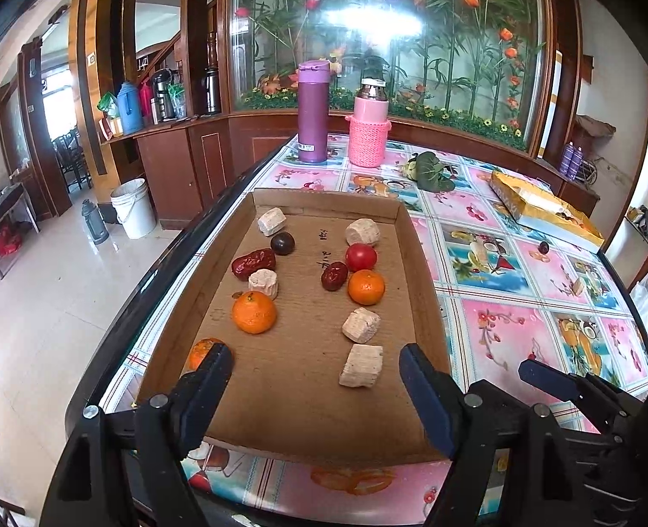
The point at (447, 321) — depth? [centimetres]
approx. 23.2 cm
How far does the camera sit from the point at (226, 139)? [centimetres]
approx. 133.7 cm
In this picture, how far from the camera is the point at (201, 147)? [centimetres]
approx. 128.3 cm
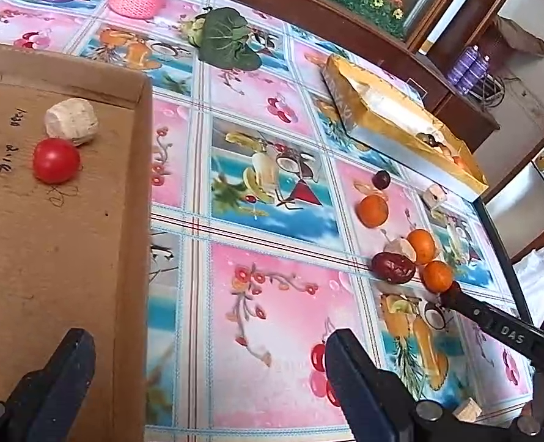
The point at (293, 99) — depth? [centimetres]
approx. 46.3 cm
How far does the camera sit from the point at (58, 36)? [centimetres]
approx. 33.0 cm
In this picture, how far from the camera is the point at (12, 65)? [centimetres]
approx. 23.7 cm
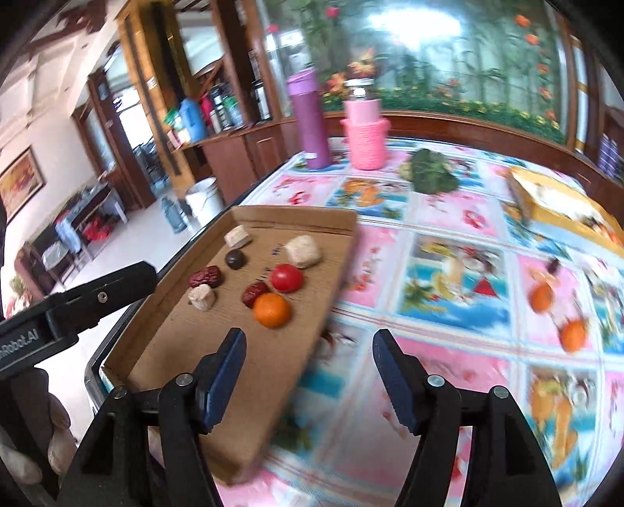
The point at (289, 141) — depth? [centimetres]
approx. 138.0 cm
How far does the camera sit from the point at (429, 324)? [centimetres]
approx. 19.7 cm
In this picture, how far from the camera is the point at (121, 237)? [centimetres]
approx. 247.5 cm
